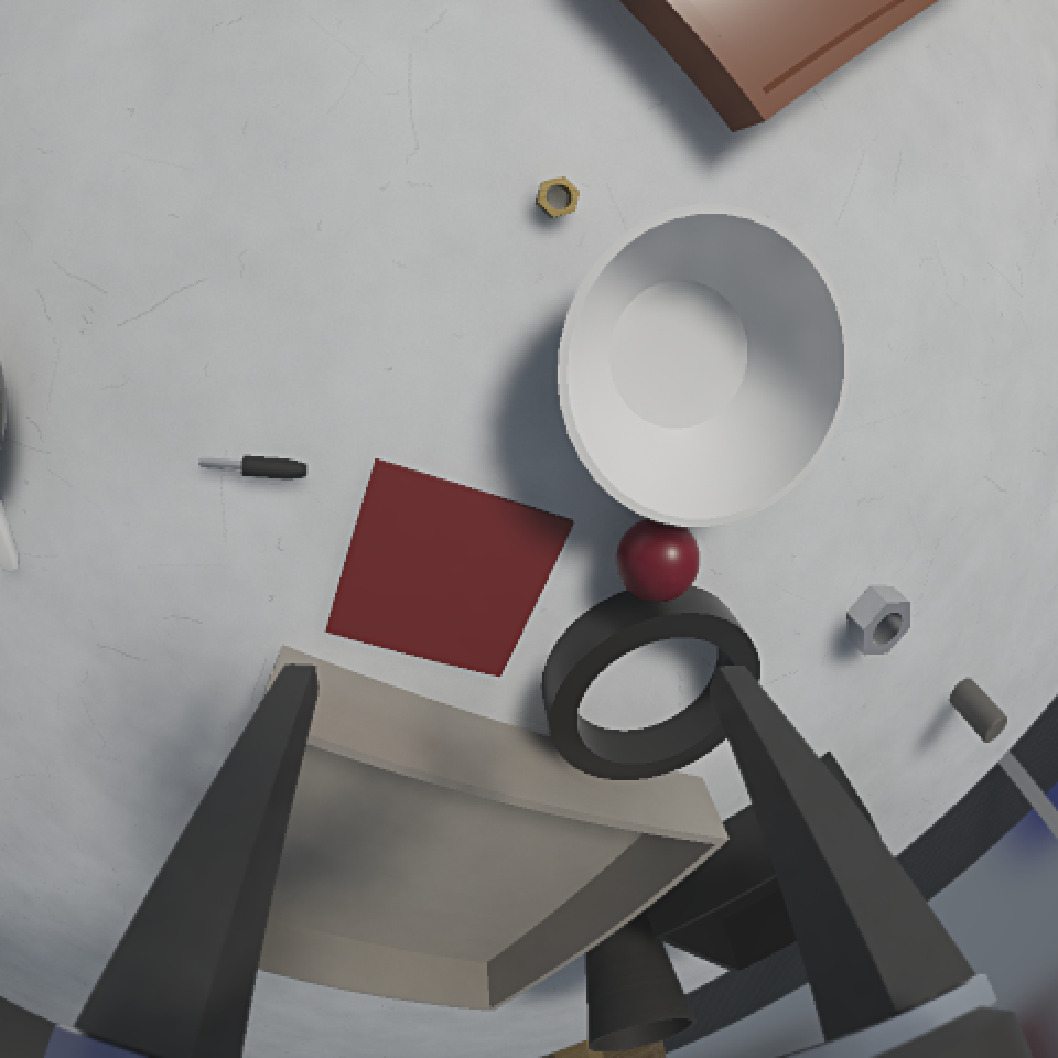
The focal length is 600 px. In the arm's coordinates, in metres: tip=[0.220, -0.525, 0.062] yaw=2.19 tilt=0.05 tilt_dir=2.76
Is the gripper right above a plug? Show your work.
Plug: at (258, 466)
Going straight down, the gripper lands at: (482, 481)
Error right in the image ≈ -0.082 m
Error up in the image ≈ 0.009 m
Image right, in the arm's axes = (cos(yaw), sin(yaw)) = (cos(2.19), sin(2.19)) = (-0.580, 0.814)
Image up, in the arm's axes = (-sin(yaw), cos(yaw)) = (-0.814, -0.580)
Move = error right · image right + error up · image up = -0.082 · (-0.580, 0.814) + 0.009 · (-0.814, -0.580) = (0.040, -0.072) m
New position = tip + move = (0.220, -0.525) + (0.040, -0.072) = (0.260, -0.597) m
Length of the move = √(0.040² + (-0.072)²) = 0.082 m
Lined up (within 0.02 m)? 0.082 ≥ 0.02, so no
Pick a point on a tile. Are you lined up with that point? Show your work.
Tile: at (444, 569)
Going straight down, the gripper lands at: (482, 481)
Error right in the image ≈ -0.013 m
Error up in the image ≈ -0.036 m
Image right, in the arm's axes = (cos(yaw), sin(yaw)) = (cos(2.19), sin(2.19)) = (-0.580, 0.814)
Image up, in the arm's axes = (-sin(yaw), cos(yaw)) = (-0.814, -0.580)
Move = error right · image right + error up · image up = -0.013 · (-0.580, 0.814) + (-0.036) · (-0.814, -0.580) = (0.037, 0.010) m
New position = tip + move = (0.220, -0.525) + (0.037, 0.010) = (0.257, -0.515) m
Length of the move = √(0.037² + 0.010²) = 0.038 m
Lined up (within 0.02 m)? 0.038 ≥ 0.02, so no
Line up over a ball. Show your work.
Ball: at (657, 560)
Going straight down, the gripper lands at: (482, 481)
Error right in the image ≈ 0.062 m
Error up in the image ≈ -0.017 m
Image right, in the arm's axes = (cos(yaw), sin(yaw)) = (cos(2.19), sin(2.19)) = (-0.580, 0.814)
Image up, in the arm's axes = (-sin(yaw), cos(yaw)) = (-0.814, -0.580)
Move = error right · image right + error up · image up = 0.062 · (-0.580, 0.814) + (-0.017) · (-0.814, -0.580) = (-0.022, 0.060) m
New position = tip + move = (0.220, -0.525) + (-0.022, 0.060) = (0.198, -0.465) m
Length of the move = √((-0.022)² + 0.060²) = 0.064 m
Lined up before moving (within 0.02 m)? 0.064 ≥ 0.02, so no
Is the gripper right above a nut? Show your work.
Nut: at (569, 192)
Going straight down, the gripper lands at: (482, 481)
Error right in the image ≈ 0.026 m
Error up in the image ≈ 0.107 m
Image right, in the arm's axes = (cos(yaw), sin(yaw)) = (cos(2.19), sin(2.19)) = (-0.580, 0.814)
Image up, in the arm's axes = (-sin(yaw), cos(yaw)) = (-0.814, -0.580)
Move = error right · image right + error up · image up = 0.026 · (-0.580, 0.814) + 0.107 · (-0.814, -0.580) = (-0.102, -0.041) m
New position = tip + move = (0.220, -0.525) + (-0.102, -0.041) = (0.118, -0.566) m
Length of the move = √((-0.102)² + (-0.041)²) = 0.110 m
Lined up (within 0.02 m)? 0.110 ≥ 0.02, so no
